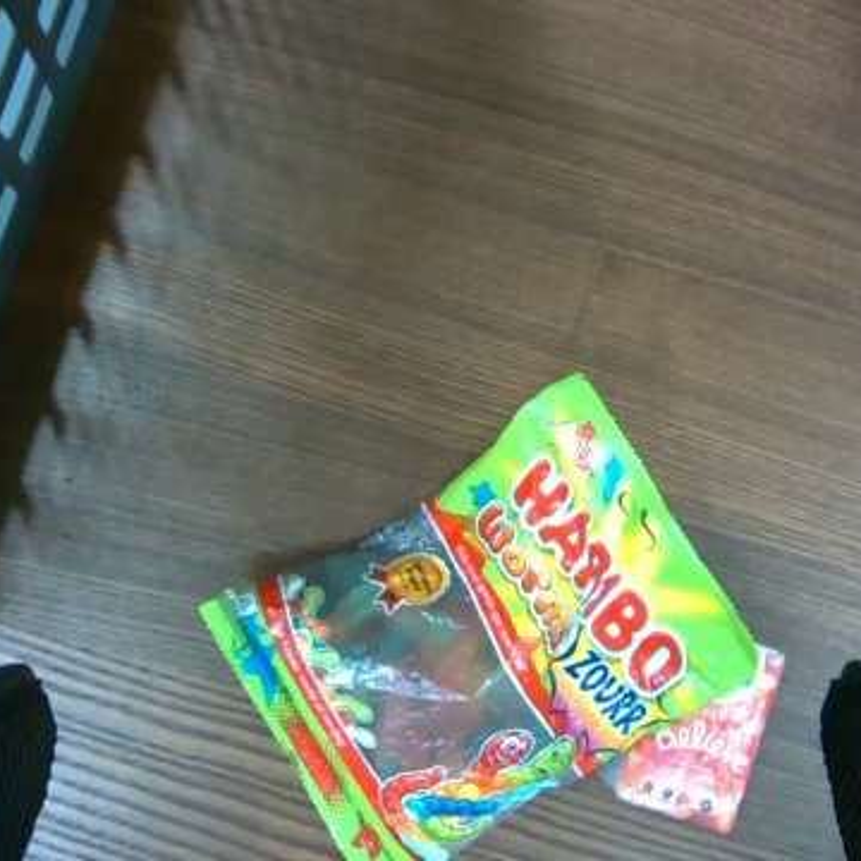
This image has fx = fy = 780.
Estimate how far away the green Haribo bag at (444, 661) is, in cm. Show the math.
Actual span: about 16.8 cm
Edges: (293, 755), (671, 520)
Apparent span = sqrt((671 - 293)^2 + (755 - 520)^2) = 445 px
Distance from the camera = focal length * actual span / apparent span = 780 * 16.8 / 445 = 29.4 cm
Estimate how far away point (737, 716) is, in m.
0.304
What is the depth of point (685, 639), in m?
0.297
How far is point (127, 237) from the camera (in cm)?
31.3
